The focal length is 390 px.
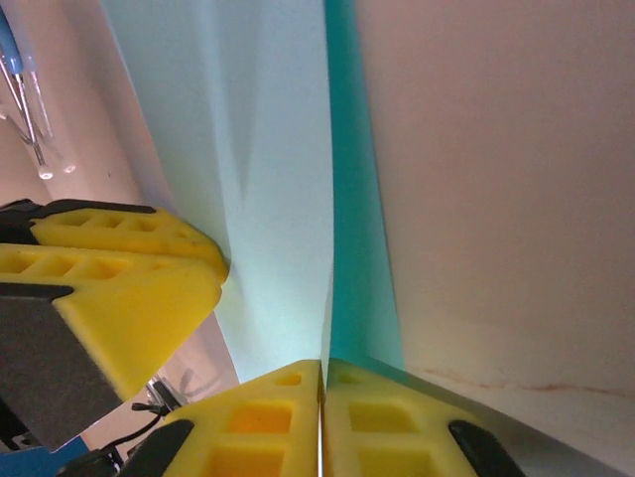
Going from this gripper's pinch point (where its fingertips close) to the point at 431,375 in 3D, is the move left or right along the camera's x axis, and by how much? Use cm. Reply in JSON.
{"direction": "right", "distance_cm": 2.1}

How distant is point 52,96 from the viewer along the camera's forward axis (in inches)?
9.67

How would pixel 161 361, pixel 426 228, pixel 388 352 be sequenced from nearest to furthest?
pixel 426 228 → pixel 388 352 → pixel 161 361

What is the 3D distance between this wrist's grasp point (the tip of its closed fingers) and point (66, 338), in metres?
0.064

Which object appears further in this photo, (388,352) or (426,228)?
(388,352)

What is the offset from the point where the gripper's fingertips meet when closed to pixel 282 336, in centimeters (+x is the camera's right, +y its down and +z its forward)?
(-1.2, -0.4, 2.5)

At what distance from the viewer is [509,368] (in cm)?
6.1

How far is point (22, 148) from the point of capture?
0.545 m

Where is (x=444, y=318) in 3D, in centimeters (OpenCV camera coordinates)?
(2.2, 1.4, 6.7)

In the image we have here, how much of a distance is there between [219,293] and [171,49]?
0.070m

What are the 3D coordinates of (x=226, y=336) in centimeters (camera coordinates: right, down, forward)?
(-3.8, 4.2, 16.6)

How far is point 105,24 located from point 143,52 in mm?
31

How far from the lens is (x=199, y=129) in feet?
0.341

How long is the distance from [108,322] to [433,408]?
0.080 meters

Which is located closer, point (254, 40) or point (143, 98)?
point (254, 40)

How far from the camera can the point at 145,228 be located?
13.7 cm

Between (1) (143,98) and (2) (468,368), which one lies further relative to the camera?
(1) (143,98)

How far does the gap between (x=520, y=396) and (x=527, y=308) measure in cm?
1.7

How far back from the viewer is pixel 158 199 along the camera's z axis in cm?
16.2

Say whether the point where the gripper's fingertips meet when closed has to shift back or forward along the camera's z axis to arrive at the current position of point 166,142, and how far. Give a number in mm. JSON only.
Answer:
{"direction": "forward", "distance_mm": 33}

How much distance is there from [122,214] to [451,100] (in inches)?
4.97

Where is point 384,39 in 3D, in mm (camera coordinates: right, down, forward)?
(9, -27, 53)

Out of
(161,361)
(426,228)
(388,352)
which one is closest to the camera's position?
(426,228)

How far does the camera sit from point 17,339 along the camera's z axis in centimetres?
9.6

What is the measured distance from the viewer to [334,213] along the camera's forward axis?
0.075 m

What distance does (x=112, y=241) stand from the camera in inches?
4.90
